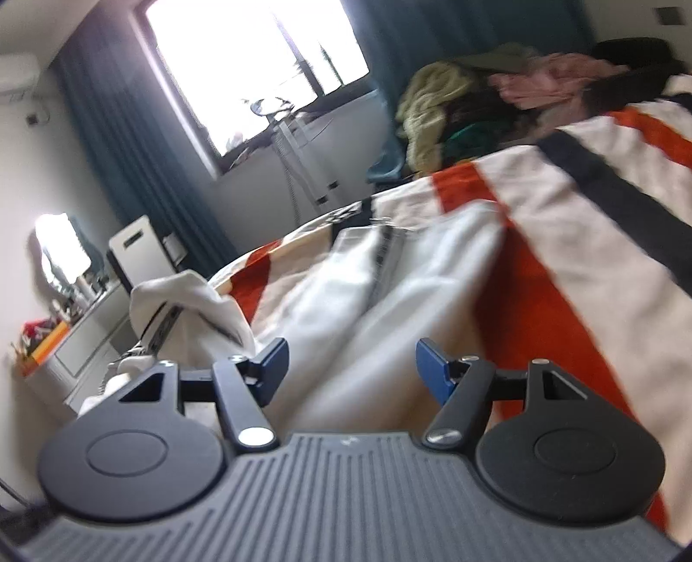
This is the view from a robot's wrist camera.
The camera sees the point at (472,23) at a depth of 120.7 cm.
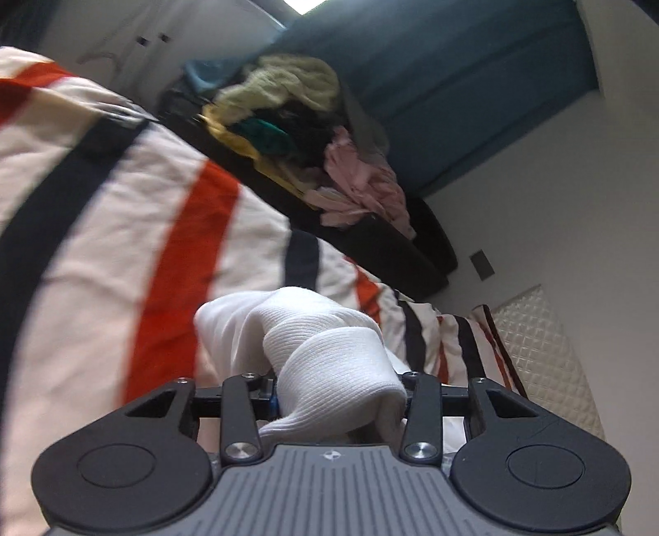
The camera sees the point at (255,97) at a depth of 96.4 cm.
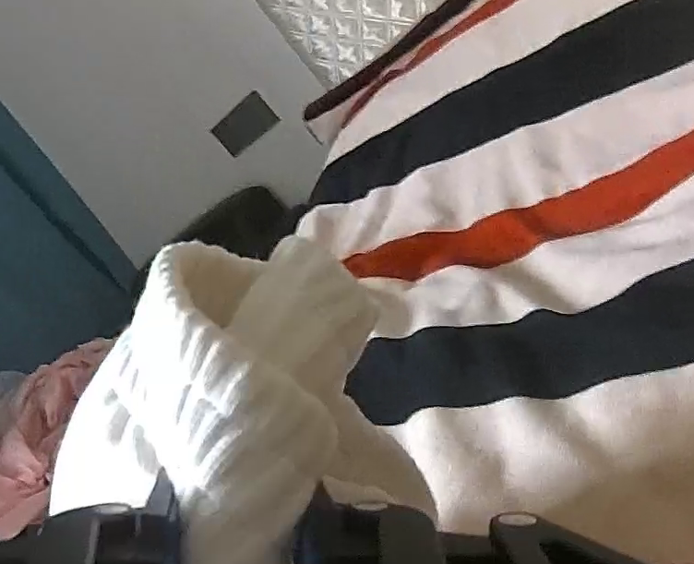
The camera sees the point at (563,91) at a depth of 66.4 cm.
